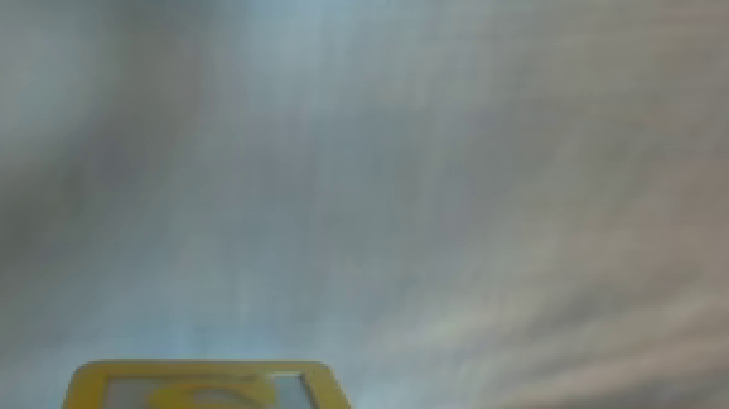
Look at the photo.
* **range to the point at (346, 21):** 19 cm
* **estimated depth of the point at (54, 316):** 19 cm
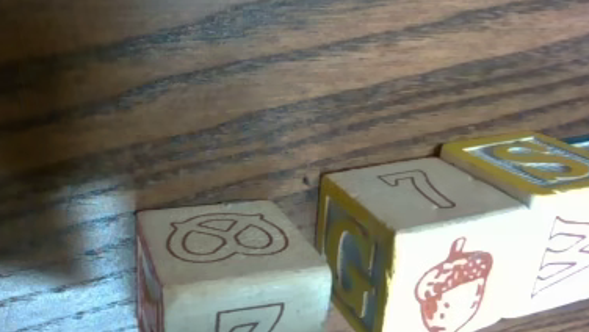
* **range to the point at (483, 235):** 10 cm
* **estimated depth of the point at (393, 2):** 11 cm
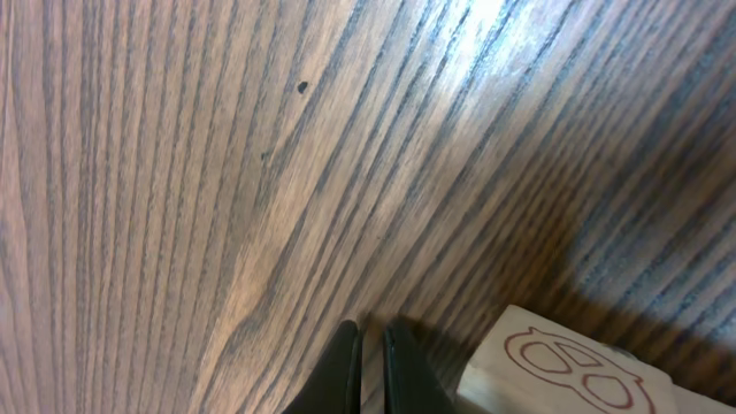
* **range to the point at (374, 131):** 9 cm
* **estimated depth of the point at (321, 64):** 9 cm
